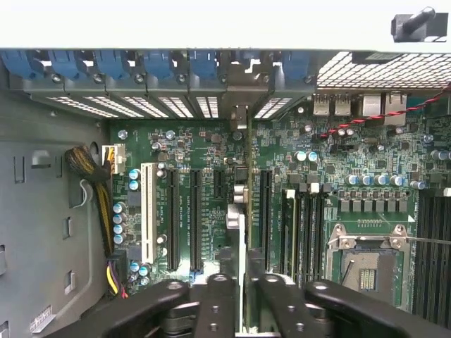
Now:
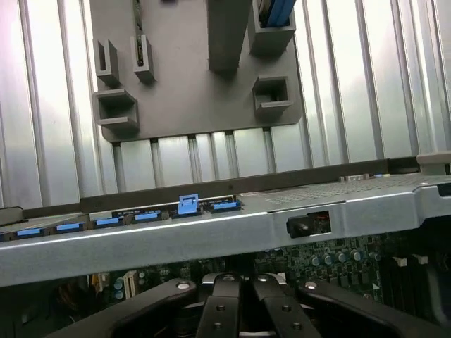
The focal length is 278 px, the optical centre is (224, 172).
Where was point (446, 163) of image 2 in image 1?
out of view
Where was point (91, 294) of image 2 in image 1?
[106, 168]
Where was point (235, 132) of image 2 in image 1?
hidden
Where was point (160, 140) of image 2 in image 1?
hidden
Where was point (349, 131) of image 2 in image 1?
hidden
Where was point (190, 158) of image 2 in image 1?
hidden
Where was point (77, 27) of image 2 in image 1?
out of view
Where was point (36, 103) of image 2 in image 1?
out of view
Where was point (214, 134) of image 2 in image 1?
hidden
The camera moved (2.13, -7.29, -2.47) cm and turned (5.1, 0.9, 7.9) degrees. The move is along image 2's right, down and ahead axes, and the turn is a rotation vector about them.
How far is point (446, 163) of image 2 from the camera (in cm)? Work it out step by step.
Match in image 1: out of view, so can't triangulate
Depth ≈ 21.6 cm
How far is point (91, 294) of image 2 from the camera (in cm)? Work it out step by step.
Match in image 1: (106, 168)
Lens distortion: small
Corrected for the turn = (106, 168) rotated by (-5.1, -0.9, -7.9) degrees = (102, 210)
Shift in y = 210 − 294 = -84 px
Pixels from centre = 210 − 172 = 38 px
Depth = (focal length × move down − pixels from centre × move ahead) ÷ shift = (278 × (-7.29) − 38 × (-2.47)) ÷ (-84) = (-2026.62 − (-93.86)) ÷ (-84) = -1932.76 ÷ (-84) = 23.0 cm
